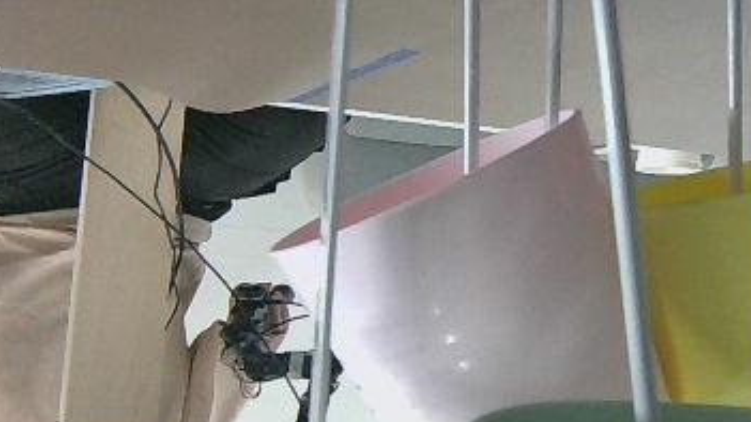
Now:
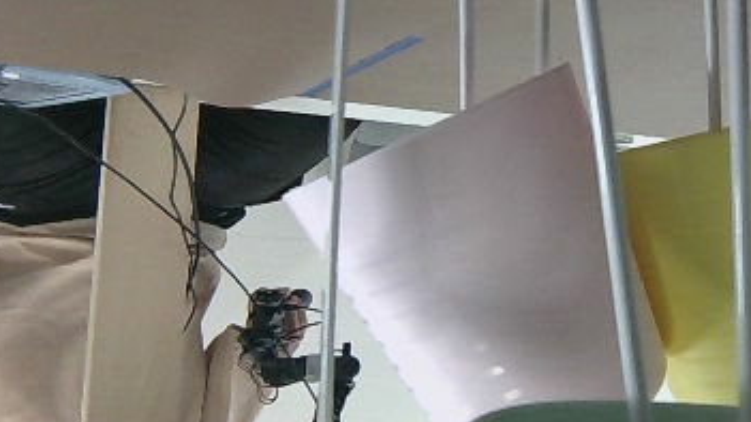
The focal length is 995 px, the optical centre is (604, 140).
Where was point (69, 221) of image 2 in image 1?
[50, 212]
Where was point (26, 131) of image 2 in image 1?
[7, 121]
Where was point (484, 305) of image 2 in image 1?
[487, 381]
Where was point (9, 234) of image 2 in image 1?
out of view
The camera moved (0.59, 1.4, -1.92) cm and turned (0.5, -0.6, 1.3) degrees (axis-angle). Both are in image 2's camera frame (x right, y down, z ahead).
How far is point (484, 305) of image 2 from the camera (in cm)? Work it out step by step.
Same point in image 1: (487, 381)
Lens distortion: small
Corrected for the turn = (487, 381) rotated by (-0.5, 0.6, -1.3) degrees = (503, 392)
Parallax in y = 392 - 305 = 87 px
Pixels from centre = 392 - 140 = 252 px
Depth = (focal length * move down - pixels from centre * move ahead) / parallax = (995 * 1.4 - 252 * (-1.92)) / 87 = (1393 - (-483.84)) / 87 = 1876.84 / 87 = 21.6 cm
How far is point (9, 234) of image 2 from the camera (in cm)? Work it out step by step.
Same point in image 1: out of view, so can't triangulate
Depth ~ 148.1 cm
